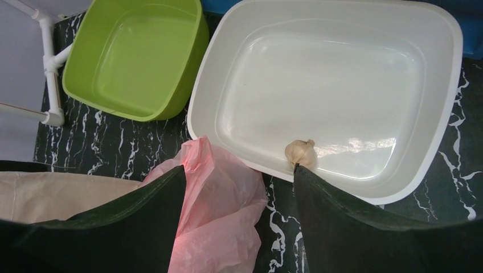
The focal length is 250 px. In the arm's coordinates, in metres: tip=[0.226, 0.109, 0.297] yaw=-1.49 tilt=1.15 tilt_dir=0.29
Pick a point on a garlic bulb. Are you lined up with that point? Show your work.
Garlic bulb: at (301, 154)
Going straight down, the gripper lands at: (309, 186)
Error right in the picture: about -0.003 m
Error up in the picture: about 0.045 m
Picture right, in the arm's axes = (cos(yaw), sin(yaw)) = (cos(-1.49), sin(-1.49)) = (0.081, -0.997)
Picture up, in the arm's axes = (-sin(yaw), cos(yaw)) = (0.997, 0.081)
Move = error right * picture right + error up * picture up = -0.003 * (0.081, -0.997) + 0.045 * (0.997, 0.081) = (0.045, 0.007) m
Goal = tip + move = (0.226, 0.109) + (0.045, 0.007) = (0.271, 0.116) m
Length of the move = sqrt(0.045^2 + 0.007^2) = 0.046 m
Lined up (within 0.02 m)? 0.046 >= 0.02, so no
